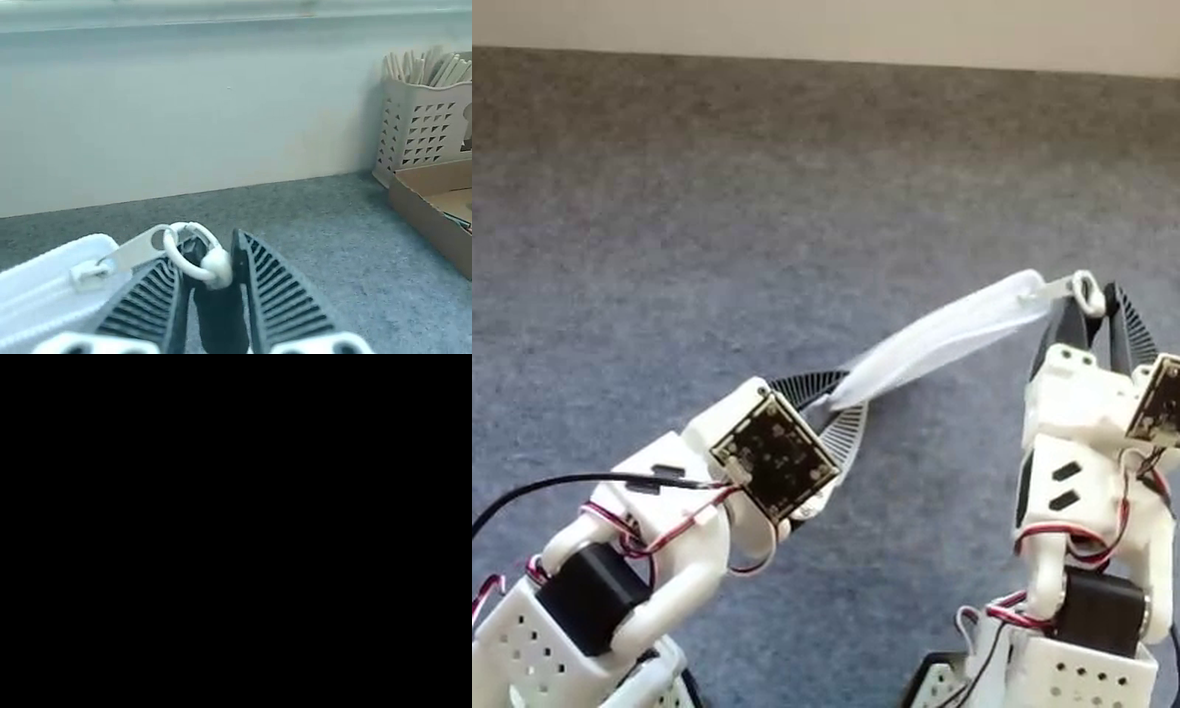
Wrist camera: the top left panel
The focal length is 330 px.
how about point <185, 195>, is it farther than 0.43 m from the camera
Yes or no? Yes.
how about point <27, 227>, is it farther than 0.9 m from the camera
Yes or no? No.
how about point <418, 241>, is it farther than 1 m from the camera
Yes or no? No.
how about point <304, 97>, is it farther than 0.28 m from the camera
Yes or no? Yes.
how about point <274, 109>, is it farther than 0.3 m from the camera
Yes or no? Yes.
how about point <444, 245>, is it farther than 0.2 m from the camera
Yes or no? Yes.
